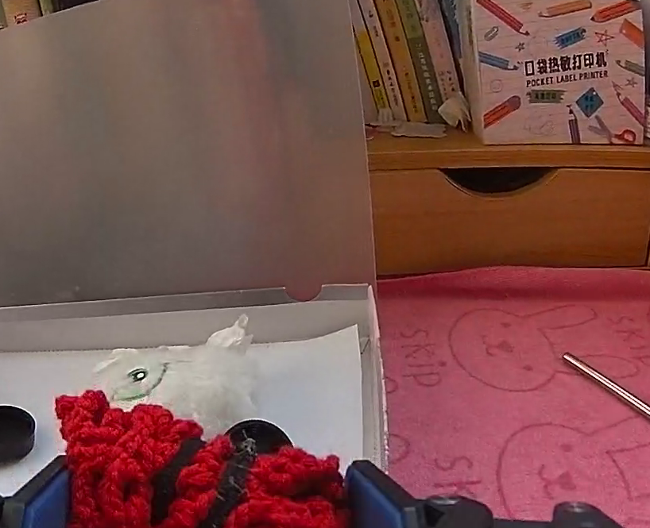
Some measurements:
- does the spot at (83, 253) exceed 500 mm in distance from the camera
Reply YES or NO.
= NO.
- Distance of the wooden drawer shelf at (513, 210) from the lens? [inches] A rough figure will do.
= 14
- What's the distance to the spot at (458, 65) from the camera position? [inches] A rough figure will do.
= 16
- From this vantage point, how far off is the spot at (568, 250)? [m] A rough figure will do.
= 0.37
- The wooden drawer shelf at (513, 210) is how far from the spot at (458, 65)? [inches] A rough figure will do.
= 4
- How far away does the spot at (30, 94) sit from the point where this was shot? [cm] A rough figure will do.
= 33
